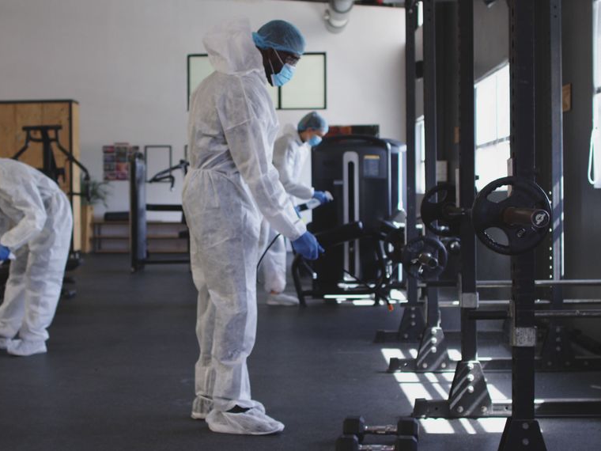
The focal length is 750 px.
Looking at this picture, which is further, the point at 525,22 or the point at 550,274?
the point at 550,274

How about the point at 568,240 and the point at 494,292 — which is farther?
the point at 494,292

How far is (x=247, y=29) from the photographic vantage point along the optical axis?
2.77 meters

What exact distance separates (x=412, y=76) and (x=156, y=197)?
8635mm

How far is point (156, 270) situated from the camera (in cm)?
925

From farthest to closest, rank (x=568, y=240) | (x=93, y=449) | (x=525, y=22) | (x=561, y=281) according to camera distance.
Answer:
1. (x=568, y=240)
2. (x=561, y=281)
3. (x=93, y=449)
4. (x=525, y=22)

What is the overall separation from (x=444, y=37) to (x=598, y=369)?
16.0 feet

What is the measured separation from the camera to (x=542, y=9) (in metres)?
4.41

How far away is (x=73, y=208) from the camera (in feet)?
35.1

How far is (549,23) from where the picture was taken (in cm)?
377

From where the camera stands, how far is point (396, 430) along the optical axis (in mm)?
2540

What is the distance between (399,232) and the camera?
15.8ft

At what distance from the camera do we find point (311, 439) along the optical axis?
2.80 m

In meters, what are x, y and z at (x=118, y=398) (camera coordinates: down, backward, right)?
(0.79, -3.40, -0.84)

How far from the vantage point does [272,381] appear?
3.72m

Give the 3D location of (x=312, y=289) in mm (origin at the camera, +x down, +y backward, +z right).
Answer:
(566, -6683, 107)

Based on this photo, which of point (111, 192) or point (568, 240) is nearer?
point (568, 240)

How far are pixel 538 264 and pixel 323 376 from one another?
6.55 ft

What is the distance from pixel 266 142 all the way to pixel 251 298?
23.3 inches

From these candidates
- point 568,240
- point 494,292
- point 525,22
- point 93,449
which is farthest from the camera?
point 494,292

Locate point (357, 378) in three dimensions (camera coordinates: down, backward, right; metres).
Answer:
(0.77, -3.80, 0.29)

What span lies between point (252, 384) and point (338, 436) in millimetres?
997

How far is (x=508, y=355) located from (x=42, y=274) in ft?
8.79
